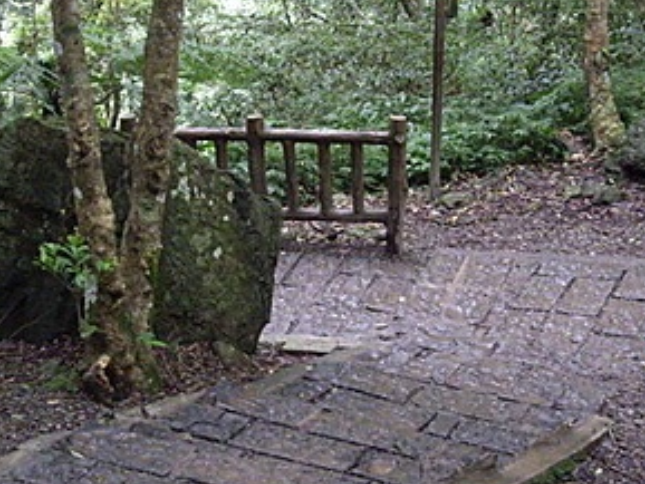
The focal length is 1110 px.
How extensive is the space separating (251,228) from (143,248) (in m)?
0.87

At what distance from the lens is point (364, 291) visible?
7.90 metres

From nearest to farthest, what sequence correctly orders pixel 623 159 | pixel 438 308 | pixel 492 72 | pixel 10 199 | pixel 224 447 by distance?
pixel 224 447, pixel 10 199, pixel 438 308, pixel 623 159, pixel 492 72

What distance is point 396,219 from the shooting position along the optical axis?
27.6 ft

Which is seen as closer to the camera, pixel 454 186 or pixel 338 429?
pixel 338 429

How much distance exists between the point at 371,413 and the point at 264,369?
0.76 meters

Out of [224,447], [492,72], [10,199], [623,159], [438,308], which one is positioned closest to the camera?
[224,447]

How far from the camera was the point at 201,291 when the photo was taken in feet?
18.7

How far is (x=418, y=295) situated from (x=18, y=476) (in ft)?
13.4

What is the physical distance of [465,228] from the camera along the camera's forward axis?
9245 mm

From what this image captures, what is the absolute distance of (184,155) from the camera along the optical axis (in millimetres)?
5656

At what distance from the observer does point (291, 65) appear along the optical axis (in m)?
13.6

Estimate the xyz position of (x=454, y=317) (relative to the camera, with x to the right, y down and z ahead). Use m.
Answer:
(0.89, 0.51, 7.53)

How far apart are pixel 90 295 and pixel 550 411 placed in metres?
2.39

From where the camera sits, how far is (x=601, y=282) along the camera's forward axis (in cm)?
792

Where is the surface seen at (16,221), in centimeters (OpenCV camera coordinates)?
(-160, -11, 579)

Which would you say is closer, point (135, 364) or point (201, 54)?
point (135, 364)

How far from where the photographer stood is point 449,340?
23.1 ft

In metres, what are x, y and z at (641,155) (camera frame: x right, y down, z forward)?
(2.77, -0.76, 9.63)

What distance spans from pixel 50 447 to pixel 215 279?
4.81ft

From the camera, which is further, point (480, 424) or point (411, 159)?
point (411, 159)

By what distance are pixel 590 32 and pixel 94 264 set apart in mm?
6741

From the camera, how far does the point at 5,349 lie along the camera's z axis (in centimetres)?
570
